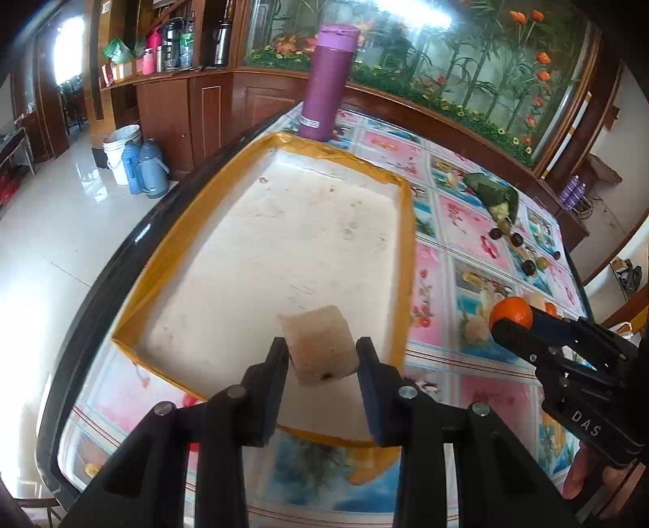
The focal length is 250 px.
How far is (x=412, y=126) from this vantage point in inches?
39.89

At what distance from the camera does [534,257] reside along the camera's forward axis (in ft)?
1.171

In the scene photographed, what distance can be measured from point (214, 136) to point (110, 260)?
1342mm

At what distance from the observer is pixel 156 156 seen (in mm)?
1066

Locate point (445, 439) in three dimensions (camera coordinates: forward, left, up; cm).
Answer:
(6.3, -4.1, -5.3)

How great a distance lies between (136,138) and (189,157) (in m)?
0.436

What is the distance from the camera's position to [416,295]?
23.7cm

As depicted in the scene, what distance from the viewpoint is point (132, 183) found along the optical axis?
115.4 cm

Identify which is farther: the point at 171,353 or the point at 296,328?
the point at 171,353

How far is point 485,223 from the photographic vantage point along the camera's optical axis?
0.361m

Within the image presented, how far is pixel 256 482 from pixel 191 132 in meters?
1.524

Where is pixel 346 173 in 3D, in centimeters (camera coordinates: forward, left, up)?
(30.0, -3.4, 13.7)

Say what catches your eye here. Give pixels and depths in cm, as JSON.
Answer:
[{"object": "orange", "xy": [512, 311], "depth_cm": 13.5}, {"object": "tall purple flask", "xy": [327, 81], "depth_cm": 30.0}]

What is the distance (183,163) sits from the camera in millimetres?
1237

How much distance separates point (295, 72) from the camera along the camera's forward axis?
2.973ft

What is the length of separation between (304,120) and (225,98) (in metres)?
1.081

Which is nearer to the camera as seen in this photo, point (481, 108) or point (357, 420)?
point (357, 420)

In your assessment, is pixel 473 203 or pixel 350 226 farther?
pixel 473 203
